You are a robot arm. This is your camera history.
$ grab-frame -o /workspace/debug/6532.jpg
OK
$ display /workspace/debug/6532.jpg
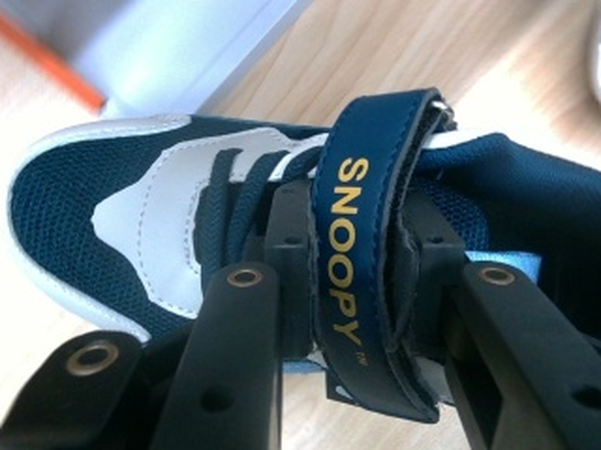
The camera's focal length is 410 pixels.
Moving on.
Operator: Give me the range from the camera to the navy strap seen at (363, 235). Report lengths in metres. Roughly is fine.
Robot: The range from the camera to the navy strap seen at (363, 235) is 0.08m.
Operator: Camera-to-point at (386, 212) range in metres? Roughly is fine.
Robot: From the lens, the point at (386, 212) is about 0.08m away.
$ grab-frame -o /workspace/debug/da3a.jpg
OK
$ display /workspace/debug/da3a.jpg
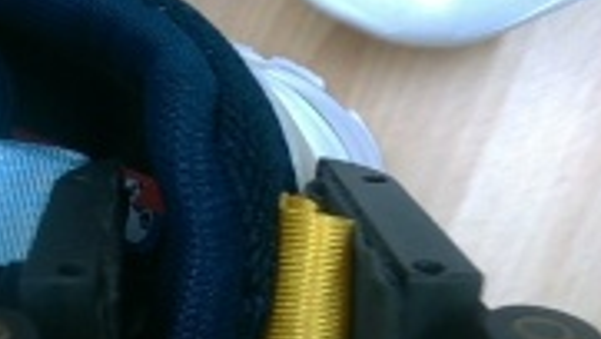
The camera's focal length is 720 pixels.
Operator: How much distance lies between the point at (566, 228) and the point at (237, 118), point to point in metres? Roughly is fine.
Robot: The distance from the point at (566, 228) to the point at (237, 118) is 0.11m.
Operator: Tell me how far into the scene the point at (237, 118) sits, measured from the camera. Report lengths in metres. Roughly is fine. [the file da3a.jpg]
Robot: The z-distance from the camera to the point at (237, 118) is 0.10m.
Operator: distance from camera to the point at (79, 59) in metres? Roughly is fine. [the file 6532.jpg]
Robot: The distance between the lens and the point at (79, 59) is 0.18m.
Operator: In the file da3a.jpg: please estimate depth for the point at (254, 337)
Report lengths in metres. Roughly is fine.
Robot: The point at (254, 337) sits 0.10m from the camera.
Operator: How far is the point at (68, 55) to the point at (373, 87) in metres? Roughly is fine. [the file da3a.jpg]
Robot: The point at (373, 87) lies at a distance from the point at (68, 55) of about 0.09m.
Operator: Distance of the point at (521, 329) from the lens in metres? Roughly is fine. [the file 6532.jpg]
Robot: The point at (521, 329) lies at roughly 0.06m from the camera.
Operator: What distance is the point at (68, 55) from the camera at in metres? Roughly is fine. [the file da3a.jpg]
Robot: The photo places the point at (68, 55) at a depth of 0.10m.
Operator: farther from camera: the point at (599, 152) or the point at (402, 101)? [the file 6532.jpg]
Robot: Of the point at (599, 152) and the point at (402, 101), the one with the larger depth is the point at (599, 152).
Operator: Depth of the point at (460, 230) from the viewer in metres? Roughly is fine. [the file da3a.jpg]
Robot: The photo places the point at (460, 230) at a depth of 0.18m.
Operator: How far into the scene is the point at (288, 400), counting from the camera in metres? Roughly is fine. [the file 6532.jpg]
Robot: The range from the camera to the point at (288, 400) is 0.18m.
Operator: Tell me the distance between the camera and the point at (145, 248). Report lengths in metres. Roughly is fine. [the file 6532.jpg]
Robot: The point at (145, 248) lies at roughly 0.13m from the camera.
